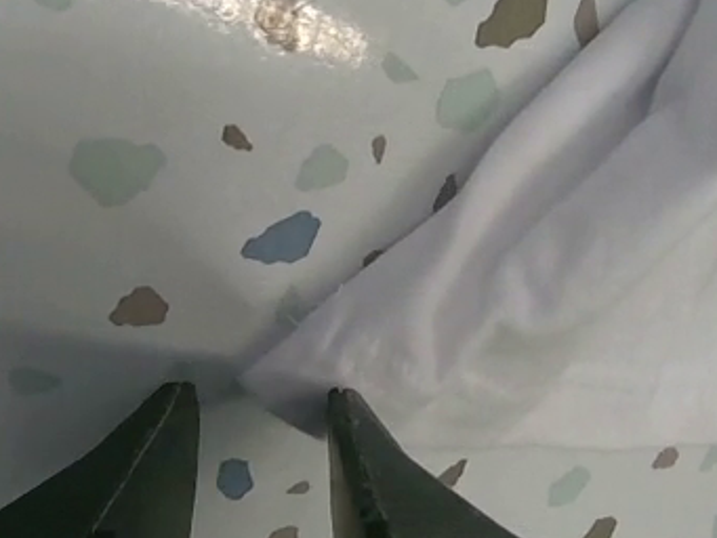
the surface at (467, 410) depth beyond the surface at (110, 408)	0.034 meters
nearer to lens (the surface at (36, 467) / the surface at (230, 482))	the surface at (36, 467)
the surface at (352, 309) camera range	0.157 meters
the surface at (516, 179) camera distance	0.167 meters
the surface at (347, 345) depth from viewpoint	0.157 meters
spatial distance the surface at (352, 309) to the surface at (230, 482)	0.042 meters
